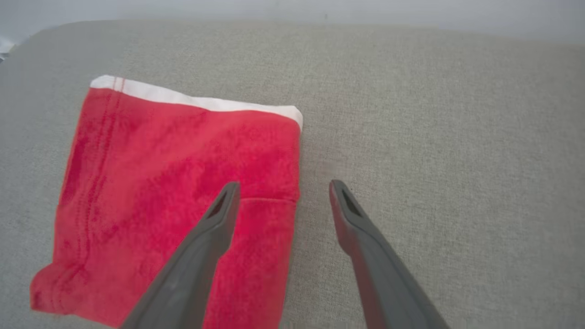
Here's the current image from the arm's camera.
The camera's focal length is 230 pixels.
Q1. I'm trying to figure out if the garment at 183,183 or point 179,272 is closer to the camera. Which?
[1] the garment at 183,183
[2] point 179,272
A1. 2

Q2. Camera distance of point 302,219?
[1] 17.0 cm
[2] 28.2 cm
A2. 1

Q3. Distance of point 315,89 from the lens?
[1] 3.1 cm
[2] 5.9 cm
[3] 21.3 cm
[4] 11.2 cm
A3. 3

Q4. Is point 404,66 less than 40 cm out from the lens?
[1] Yes
[2] No
A4. 1

Q5. Guess how far point 314,268 is from the lens.
[1] 131.8 cm
[2] 32.1 cm
[3] 15.8 cm
[4] 65.0 cm
A5. 3

Q6. distance from camera to point 55,17?
[1] 53.5 cm
[2] 117.6 cm
[3] 11.1 cm
[4] 24.4 cm
A6. 1

